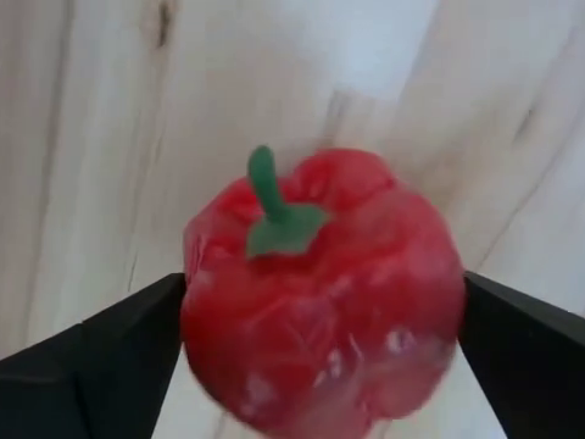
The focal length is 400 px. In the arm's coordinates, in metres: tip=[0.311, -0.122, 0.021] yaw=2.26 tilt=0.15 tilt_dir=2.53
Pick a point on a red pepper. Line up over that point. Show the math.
Red pepper: pixel (326, 281)
Going straight down, the gripper lands at: (316, 288)
Offset right in the picture ≈ -0.005 m (measured parallel to the ground, though from here the point appears right of the landing spot)
Offset up in the picture ≈ 0.014 m
Picture right, in the arm's axes = (cos(yaw), sin(yaw)) = (cos(2.26), sin(2.26)) = (-0.636, 0.772)
Picture up, in the arm's axes = (-sin(yaw), cos(yaw)) = (-0.772, -0.636)
Move = offset right * picture right + offset up * picture up = -0.005 * (-0.636, 0.772) + 0.014 * (-0.772, -0.636) = (-0.008, -0.013) m
Target = tip + move = (0.311, -0.122) + (-0.008, -0.013) = (0.303, -0.135) m
Distance to move = sqrt((-0.008)^2 + (-0.013)^2) = 0.015 m
Lined up already (within 0.02 m)? 0.015 < 0.02, so yes
